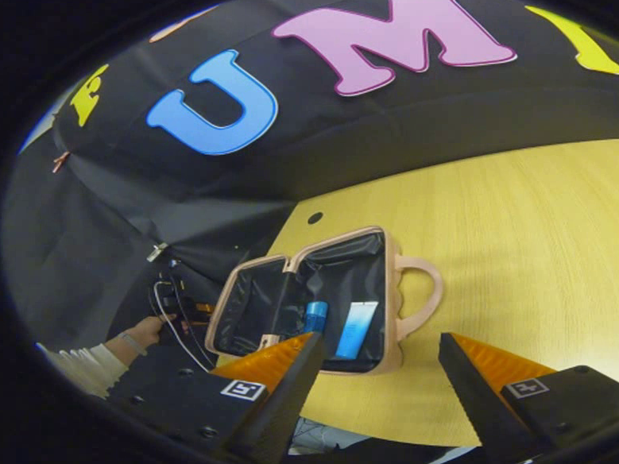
What's the straight distance from the open pink soft-sided suitcase located at (337, 273) over to the surface at (393, 298), in centimeters? Answer in JSON.
=> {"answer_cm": 17.3}
Estimate the camera's range to the loop handle. [centimeters] Answer in JSON.
=> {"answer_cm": 31.5}
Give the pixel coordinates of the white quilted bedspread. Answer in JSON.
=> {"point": null}
Would you say the surface at (462, 369) lies more than 20 cm from where the camera is? Answer in JSON.
=> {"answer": false}
